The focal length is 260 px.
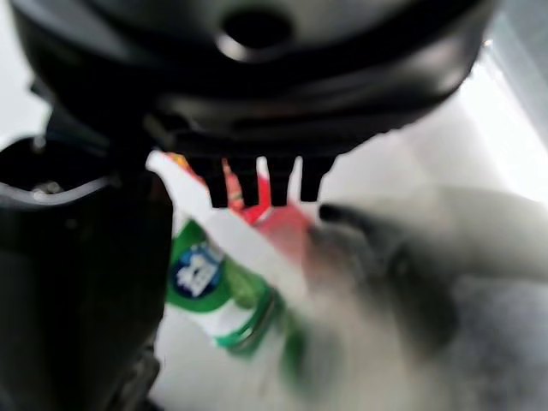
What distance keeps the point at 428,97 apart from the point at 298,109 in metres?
0.03

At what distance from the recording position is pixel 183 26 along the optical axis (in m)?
0.04

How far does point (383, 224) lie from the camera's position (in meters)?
0.18

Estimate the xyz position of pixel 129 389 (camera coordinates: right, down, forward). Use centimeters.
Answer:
(-4.4, 5.4, 7.9)

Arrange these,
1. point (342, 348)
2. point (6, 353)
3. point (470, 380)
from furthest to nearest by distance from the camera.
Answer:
point (342, 348) → point (470, 380) → point (6, 353)

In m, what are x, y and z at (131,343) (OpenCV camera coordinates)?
(-0.038, 0.034, 0.069)

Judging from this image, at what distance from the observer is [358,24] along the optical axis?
0.05 m

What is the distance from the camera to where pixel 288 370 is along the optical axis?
0.15 meters

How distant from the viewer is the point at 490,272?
0.334 feet

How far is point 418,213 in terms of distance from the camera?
0.516ft

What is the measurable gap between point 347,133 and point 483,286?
0.09 metres

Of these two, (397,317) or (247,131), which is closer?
(247,131)

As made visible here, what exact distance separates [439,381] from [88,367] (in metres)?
0.11

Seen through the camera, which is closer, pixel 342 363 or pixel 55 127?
pixel 55 127

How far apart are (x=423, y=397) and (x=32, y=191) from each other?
0.14 m

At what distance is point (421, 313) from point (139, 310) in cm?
11.0

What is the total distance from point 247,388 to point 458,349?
13.4 centimetres

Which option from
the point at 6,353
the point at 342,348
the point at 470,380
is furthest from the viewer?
the point at 342,348

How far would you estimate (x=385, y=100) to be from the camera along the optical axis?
63 millimetres

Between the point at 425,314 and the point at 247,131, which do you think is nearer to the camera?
the point at 247,131

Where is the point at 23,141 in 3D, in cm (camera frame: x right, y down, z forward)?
(-6.5, -1.9, 6.6)

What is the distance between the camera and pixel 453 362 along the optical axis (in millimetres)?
90

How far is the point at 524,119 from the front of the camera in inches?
5.50
